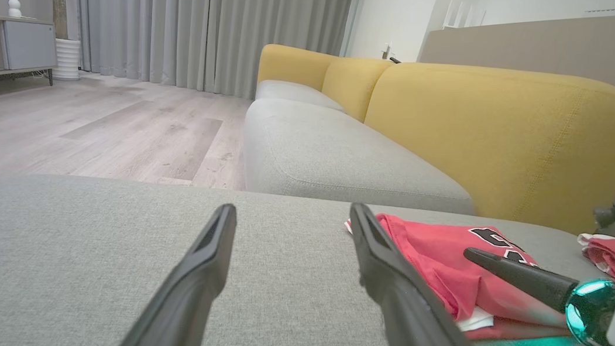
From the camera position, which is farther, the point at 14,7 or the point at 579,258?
the point at 14,7

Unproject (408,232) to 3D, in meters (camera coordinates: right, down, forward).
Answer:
(0.106, 0.063, 0.303)

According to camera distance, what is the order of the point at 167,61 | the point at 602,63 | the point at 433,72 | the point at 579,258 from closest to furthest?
the point at 579,258
the point at 602,63
the point at 433,72
the point at 167,61

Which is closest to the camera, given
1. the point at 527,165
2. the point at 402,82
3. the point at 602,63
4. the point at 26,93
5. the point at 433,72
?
the point at 527,165

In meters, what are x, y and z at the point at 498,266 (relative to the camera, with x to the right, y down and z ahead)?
(0.163, 0.080, 0.245)

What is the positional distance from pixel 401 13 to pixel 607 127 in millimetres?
1808

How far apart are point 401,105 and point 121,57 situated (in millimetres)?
3286

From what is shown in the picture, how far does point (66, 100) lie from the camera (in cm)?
194.2

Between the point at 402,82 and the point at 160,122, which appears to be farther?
the point at 160,122

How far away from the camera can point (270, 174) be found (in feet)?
2.208

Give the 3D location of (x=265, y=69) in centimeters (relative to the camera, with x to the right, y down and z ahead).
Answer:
(-39.8, -98.5, 274.8)

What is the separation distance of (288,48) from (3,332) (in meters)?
2.882

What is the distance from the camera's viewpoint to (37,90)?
201.6 centimetres

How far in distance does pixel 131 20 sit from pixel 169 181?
2.883m

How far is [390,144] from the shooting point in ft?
3.266

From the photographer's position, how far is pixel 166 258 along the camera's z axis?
0.246m

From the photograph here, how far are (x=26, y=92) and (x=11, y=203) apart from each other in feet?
8.083

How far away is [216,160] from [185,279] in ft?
4.858

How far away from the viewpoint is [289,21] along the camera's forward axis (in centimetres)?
333.1

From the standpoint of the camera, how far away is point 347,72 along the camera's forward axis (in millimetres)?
2090

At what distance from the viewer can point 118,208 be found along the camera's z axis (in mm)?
309

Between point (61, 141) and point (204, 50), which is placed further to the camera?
point (204, 50)

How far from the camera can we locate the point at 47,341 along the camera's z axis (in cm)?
15.8
